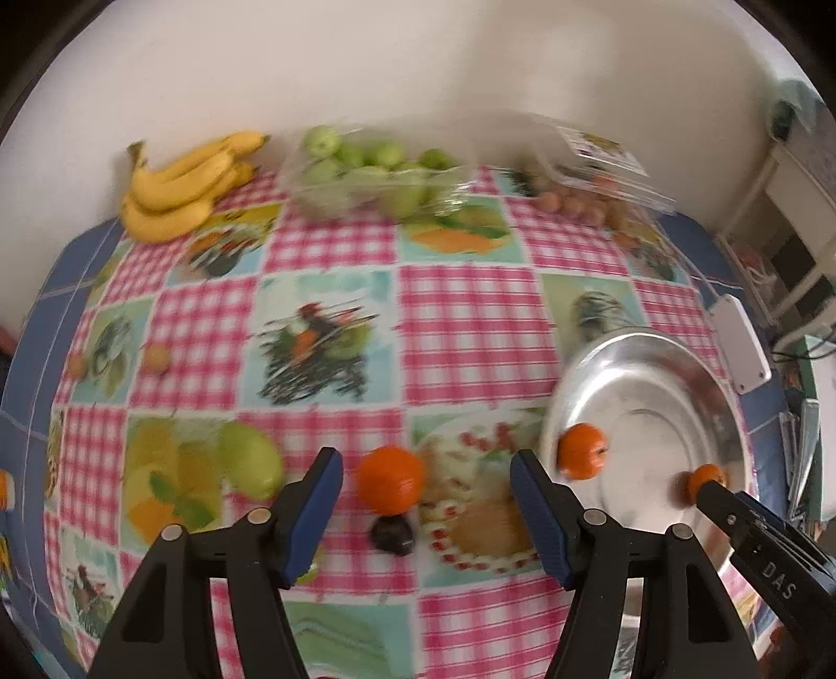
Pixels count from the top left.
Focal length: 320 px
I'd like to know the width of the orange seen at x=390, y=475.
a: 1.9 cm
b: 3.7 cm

b

